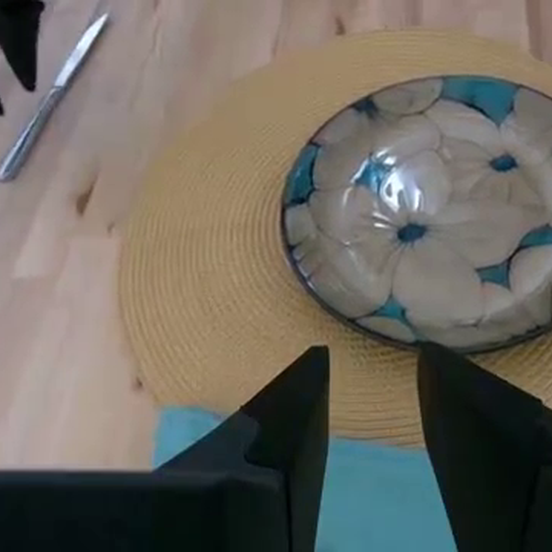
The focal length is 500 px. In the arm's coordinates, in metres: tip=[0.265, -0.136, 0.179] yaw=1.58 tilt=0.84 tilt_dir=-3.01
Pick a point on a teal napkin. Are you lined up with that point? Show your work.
Teal napkin: pixel (382, 514)
Spot straight below the gripper: (392, 469)
Gap right in the picture ~ -0.006 m
Gap up in the picture ~ -0.022 m
Picture right, in the arm's axes = (cos(yaw), sin(yaw)) = (cos(1.58), sin(1.58)) = (-0.009, 1.000)
Picture up, in the arm's axes = (-sin(yaw), cos(yaw)) = (-1.000, -0.009)
Move = gap right * picture right + gap up * picture up = -0.006 * (-0.009, 1.000) + (-0.022) * (-1.000, -0.009) = (0.022, -0.006) m
Goal = tip + move = (0.265, -0.136) + (0.022, -0.006) = (0.287, -0.142) m
Length of the move = sqrt(0.022**2 + (-0.006)**2) = 0.023 m
Lined up (within 0.02 m)? 0.023 >= 0.02, so no
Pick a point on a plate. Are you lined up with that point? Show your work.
Plate: pixel (454, 216)
Spot straight below the gripper: (392, 469)
Gap right in the picture ~ 0.050 m
Gap up in the picture ~ 0.158 m
Picture right, in the arm's axes = (cos(yaw), sin(yaw)) = (cos(1.58), sin(1.58)) = (-0.009, 1.000)
Picture up, in the arm's axes = (-sin(yaw), cos(yaw)) = (-1.000, -0.009)
Move = gap right * picture right + gap up * picture up = 0.050 * (-0.009, 1.000) + 0.158 * (-1.000, -0.009) = (-0.158, 0.049) m
Goal = tip + move = (0.265, -0.136) + (-0.158, 0.049) = (0.107, -0.087) m
Length of the move = sqrt((-0.158)**2 + 0.049**2) = 0.165 m
Lined up (within 0.02 m)? 0.165 >= 0.02, so no
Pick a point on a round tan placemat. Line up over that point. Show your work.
Round tan placemat: pixel (223, 316)
Spot straight below the gripper: (392, 469)
Gap right in the picture ~ -0.108 m
Gap up in the picture ~ 0.102 m
Picture right, in the arm's axes = (cos(yaw), sin(yaw)) = (cos(1.58), sin(1.58)) = (-0.009, 1.000)
Picture up, in the arm's axes = (-sin(yaw), cos(yaw)) = (-1.000, -0.009)
Move = gap right * picture right + gap up * picture up = -0.108 * (-0.009, 1.000) + 0.102 * (-1.000, -0.009) = (-0.101, -0.109) m
Goal = tip + move = (0.265, -0.136) + (-0.101, -0.109) = (0.164, -0.245) m
Length of the move = sqrt((-0.101)**2 + (-0.109)**2) = 0.149 m
Already lined up (within 0.02 m)? 0.149 >= 0.02, so no
